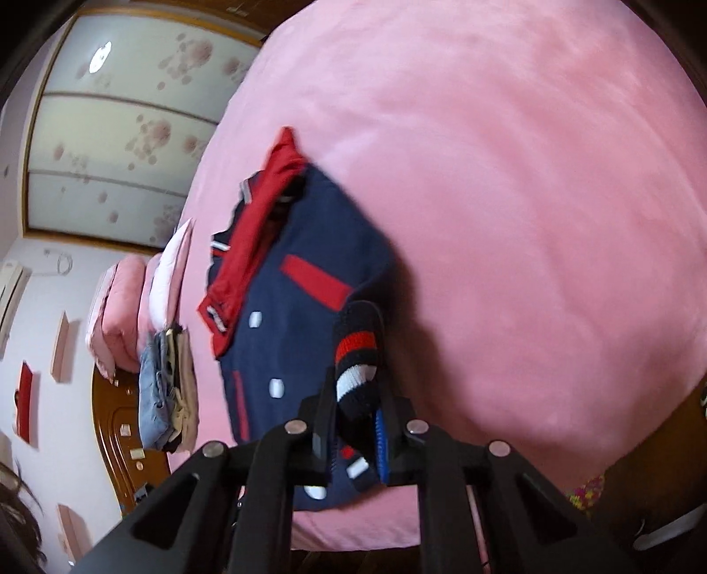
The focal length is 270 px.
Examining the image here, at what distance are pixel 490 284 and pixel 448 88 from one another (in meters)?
0.131

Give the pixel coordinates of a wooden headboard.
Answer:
(119, 441)

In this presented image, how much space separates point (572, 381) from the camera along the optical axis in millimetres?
82

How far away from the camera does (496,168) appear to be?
0.106 meters

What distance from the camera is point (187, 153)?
1626 millimetres

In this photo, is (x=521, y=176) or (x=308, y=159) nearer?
(x=521, y=176)

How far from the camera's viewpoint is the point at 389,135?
6.32 inches

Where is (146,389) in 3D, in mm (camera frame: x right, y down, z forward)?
(-625, 256, 602)

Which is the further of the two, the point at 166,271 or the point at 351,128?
the point at 166,271

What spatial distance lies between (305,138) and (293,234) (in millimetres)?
119

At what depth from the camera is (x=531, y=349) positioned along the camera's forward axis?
0.095 meters

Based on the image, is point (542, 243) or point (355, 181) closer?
point (542, 243)

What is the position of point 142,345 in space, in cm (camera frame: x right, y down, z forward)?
(-116.1, 22.4, 112.9)

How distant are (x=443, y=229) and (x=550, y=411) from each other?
0.100 m

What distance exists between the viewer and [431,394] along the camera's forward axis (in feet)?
0.409

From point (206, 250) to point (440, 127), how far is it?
1.919 ft

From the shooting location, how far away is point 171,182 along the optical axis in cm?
173.8

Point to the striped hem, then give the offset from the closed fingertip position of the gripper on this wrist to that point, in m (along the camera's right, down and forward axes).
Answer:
[357, 353], offset (0.000, -0.018, -0.028)

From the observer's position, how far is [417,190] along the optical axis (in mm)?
140
